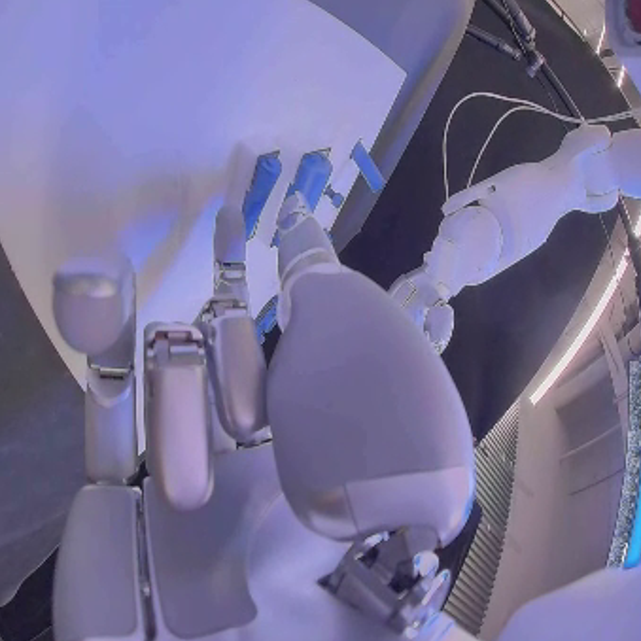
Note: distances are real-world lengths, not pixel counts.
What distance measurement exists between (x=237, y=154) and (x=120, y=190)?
0.206 ft

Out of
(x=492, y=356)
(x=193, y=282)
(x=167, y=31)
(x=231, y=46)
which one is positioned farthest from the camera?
(x=492, y=356)

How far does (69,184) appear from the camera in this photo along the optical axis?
4.9cm

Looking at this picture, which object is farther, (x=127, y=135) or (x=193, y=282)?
(x=193, y=282)

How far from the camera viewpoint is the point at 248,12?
0.214ft

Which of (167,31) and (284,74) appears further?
(284,74)

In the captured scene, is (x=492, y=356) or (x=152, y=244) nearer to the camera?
(x=152, y=244)

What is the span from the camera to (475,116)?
55.0cm

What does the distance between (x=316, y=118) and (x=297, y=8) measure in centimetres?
7.6

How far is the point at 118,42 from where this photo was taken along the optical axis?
1.48 inches

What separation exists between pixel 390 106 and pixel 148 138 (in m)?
0.312

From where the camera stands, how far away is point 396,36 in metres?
0.176

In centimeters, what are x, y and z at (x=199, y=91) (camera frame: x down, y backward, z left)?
(-6.9, -7.3, 4.3)

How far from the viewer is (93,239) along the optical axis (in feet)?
0.226

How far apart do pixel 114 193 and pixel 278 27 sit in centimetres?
9.0

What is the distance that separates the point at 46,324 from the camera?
2.58 inches

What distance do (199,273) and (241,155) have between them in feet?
0.229

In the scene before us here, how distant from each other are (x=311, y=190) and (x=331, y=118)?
6.4cm

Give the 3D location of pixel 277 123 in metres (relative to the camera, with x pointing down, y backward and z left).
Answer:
(-0.089, -0.125, 0.022)

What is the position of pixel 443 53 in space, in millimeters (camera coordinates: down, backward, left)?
(-392, -358, -256)

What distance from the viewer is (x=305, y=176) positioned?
0.146 meters

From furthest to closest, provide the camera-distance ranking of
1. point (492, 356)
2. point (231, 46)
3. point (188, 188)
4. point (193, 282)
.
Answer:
point (492, 356) → point (193, 282) → point (188, 188) → point (231, 46)

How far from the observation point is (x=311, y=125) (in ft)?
0.514
